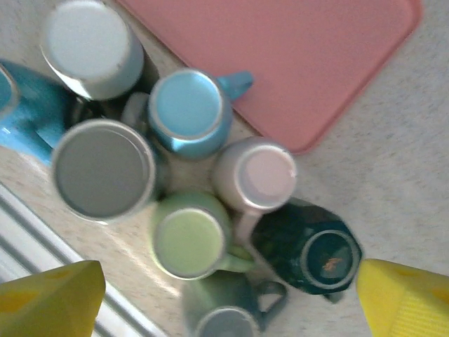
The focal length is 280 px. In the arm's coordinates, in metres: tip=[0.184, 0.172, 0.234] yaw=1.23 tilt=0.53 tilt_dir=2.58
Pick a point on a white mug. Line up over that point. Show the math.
White mug: pixel (91, 48)
Going straight down, the gripper lands at: (208, 224)
Offset right in the image: about -0.091 m
Offset up in the image: about 0.136 m
Image right, in the arm's axes = (cos(yaw), sin(yaw)) = (cos(1.23), sin(1.23)) = (0.334, 0.942)
Image up, in the arm's axes = (-sin(yaw), cos(yaw)) = (-0.942, 0.334)
Move = offset right * image right + offset up * image up = -0.091 * (0.334, 0.942) + 0.136 * (-0.942, 0.334) = (-0.159, -0.040) m
New position = tip + move = (0.184, 0.172) + (-0.159, -0.040) = (0.025, 0.132) m
Distance to move = sqrt((-0.159)^2 + (-0.040)^2) = 0.164 m
Lined up before the move (within 0.02 m)? 0.164 >= 0.02, so no
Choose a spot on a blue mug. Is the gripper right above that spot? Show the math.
Blue mug: pixel (189, 105)
Going straight down, the gripper lands at: (208, 224)
Offset right in the image: about -0.015 m
Offset up in the image: about 0.093 m
Image right, in the arm's axes = (cos(yaw), sin(yaw)) = (cos(1.23), sin(1.23)) = (0.334, 0.942)
Image up, in the arm's axes = (-sin(yaw), cos(yaw)) = (-0.942, 0.334)
Move = offset right * image right + offset up * image up = -0.015 * (0.334, 0.942) + 0.093 * (-0.942, 0.334) = (-0.093, 0.017) m
New position = tip + move = (0.184, 0.172) + (-0.093, 0.017) = (0.091, 0.189) m
Distance to move = sqrt((-0.093)^2 + 0.017^2) = 0.095 m
Lined up (within 0.02 m)? 0.095 >= 0.02, so no
